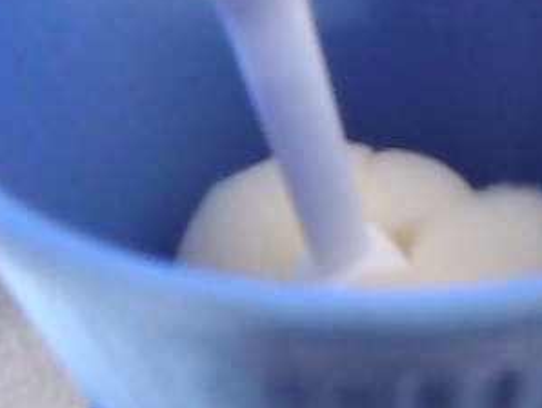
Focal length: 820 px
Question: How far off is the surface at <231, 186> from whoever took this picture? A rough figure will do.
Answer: about 12 centimetres

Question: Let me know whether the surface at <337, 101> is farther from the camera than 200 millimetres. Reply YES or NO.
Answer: NO

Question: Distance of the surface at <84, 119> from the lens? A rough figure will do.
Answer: about 10 centimetres

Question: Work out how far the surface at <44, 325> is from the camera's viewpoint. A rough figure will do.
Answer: about 7 centimetres

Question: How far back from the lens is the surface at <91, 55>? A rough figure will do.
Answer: about 10 centimetres

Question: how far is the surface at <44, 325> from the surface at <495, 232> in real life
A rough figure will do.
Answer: about 7 centimetres

